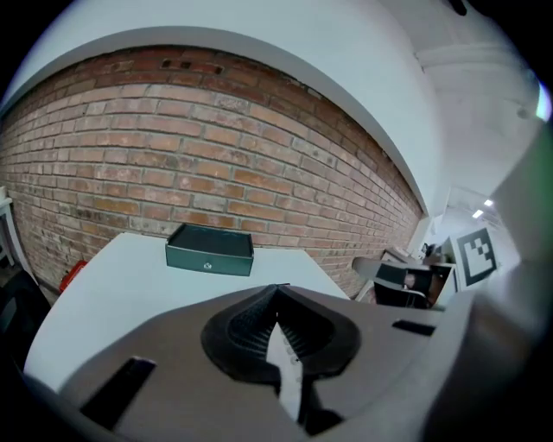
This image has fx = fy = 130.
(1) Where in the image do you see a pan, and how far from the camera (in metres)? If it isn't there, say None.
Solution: None
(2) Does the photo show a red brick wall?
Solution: yes
